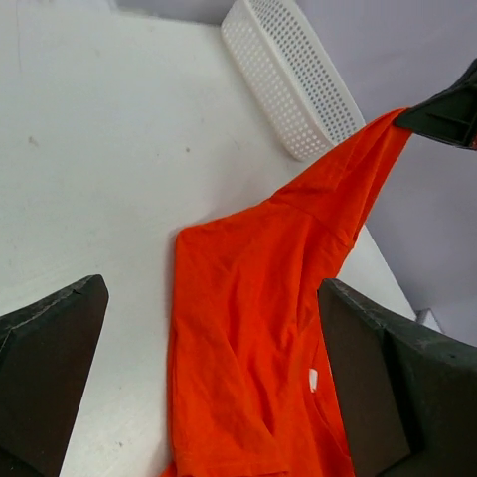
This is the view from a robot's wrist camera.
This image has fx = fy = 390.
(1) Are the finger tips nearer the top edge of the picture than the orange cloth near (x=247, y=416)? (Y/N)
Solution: Y
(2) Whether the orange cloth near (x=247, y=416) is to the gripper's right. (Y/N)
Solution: Y
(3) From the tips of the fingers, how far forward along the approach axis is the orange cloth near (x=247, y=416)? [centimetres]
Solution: roughly 3cm
